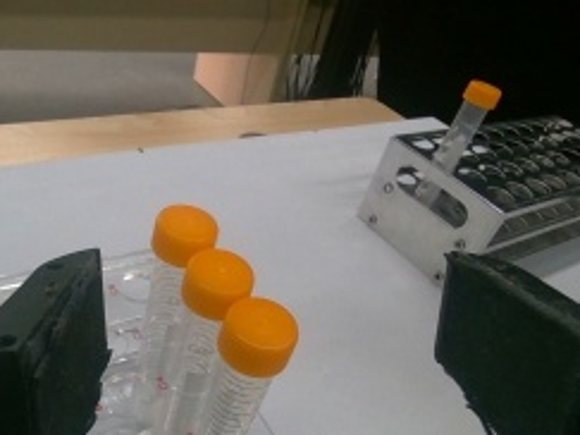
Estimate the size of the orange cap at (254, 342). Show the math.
Actual span ≈ 2.1 cm
Edge pixels: (240, 371), (273, 305)
Span in the image = sqrt((273 - 240)^2 + (371 - 305)^2) = 74 px
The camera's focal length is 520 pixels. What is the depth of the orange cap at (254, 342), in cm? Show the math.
Distance from the camera = focal length * actual span / span in the image = 520 * 2.1 / 74 = 14.8 cm
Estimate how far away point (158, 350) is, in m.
0.191
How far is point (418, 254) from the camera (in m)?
0.384
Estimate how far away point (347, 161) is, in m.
0.499
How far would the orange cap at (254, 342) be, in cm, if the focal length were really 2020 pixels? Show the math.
Distance from the camera = focal length * actual span / span in the image = 2020 * 2.1 / 74 = 57.3 cm
